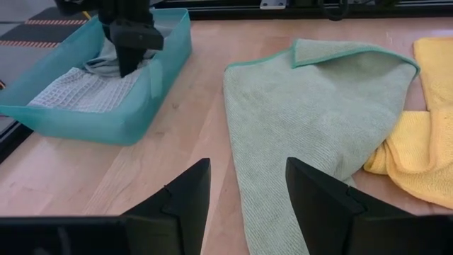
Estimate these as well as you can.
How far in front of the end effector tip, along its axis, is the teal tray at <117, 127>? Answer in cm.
Still 15.3 cm.
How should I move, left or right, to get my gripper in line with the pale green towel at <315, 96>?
Right for the pale green towel at <315, 96>.
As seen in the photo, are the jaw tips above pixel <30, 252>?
Yes.
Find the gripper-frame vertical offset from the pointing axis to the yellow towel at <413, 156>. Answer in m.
Go 0.042 m down.
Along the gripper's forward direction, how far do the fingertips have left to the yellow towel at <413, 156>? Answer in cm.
Around 9.6 cm to go.
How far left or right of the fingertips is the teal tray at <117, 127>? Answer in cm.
Around 14.0 cm left.
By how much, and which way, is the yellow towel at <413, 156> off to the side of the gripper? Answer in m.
About 0.163 m right.
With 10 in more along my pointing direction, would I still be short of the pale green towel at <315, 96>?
no
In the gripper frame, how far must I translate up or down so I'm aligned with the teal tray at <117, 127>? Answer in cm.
Move 3.3 cm down.
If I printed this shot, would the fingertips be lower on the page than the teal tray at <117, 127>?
Yes.
